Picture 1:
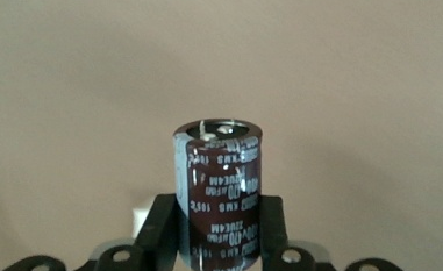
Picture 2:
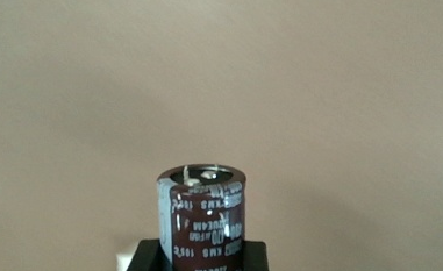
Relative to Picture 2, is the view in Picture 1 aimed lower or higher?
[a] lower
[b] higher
a
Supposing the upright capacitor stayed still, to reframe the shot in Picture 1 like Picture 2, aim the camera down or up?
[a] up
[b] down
a
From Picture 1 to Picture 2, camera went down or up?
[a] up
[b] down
a
